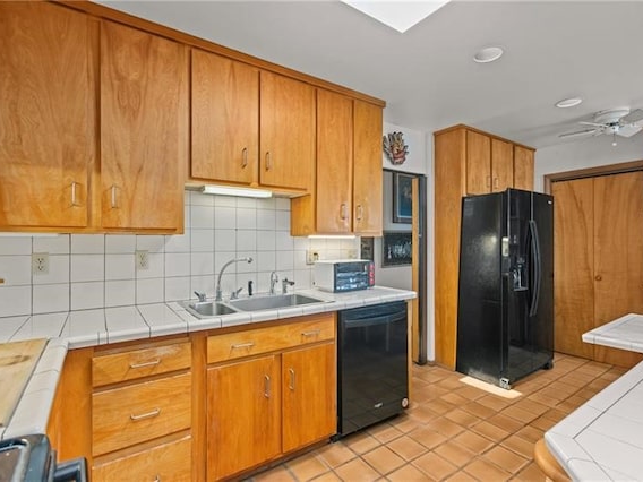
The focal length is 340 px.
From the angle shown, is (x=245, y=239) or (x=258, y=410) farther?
(x=245, y=239)

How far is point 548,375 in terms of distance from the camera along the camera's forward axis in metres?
3.35

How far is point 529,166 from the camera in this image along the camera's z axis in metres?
4.13

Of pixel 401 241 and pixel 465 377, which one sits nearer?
pixel 465 377

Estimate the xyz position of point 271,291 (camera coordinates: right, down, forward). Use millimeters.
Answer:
(-379, 379, 2526)

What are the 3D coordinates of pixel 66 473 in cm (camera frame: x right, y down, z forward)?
(-58, 53, 77)

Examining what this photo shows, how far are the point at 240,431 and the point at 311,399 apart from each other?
1.52 feet

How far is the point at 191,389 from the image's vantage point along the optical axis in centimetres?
168

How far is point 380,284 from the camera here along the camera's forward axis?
3.72m

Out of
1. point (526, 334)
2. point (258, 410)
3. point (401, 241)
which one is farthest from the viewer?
point (401, 241)

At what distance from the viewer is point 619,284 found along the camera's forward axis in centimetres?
355

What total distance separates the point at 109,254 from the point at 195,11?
4.58ft

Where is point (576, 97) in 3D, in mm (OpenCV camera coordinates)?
(2031, -1139, 2683)

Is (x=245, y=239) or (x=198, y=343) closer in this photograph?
(x=198, y=343)

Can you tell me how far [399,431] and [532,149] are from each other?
3657 mm

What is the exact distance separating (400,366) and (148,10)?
2.66m

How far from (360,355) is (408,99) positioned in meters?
2.02

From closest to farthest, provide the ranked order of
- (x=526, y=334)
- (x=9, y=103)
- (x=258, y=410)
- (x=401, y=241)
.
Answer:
(x=9, y=103), (x=258, y=410), (x=526, y=334), (x=401, y=241)

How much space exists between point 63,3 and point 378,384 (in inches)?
109

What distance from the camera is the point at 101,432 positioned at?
145 centimetres

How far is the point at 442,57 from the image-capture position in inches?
82.0

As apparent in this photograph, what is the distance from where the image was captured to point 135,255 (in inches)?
80.2

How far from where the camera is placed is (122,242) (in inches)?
78.8
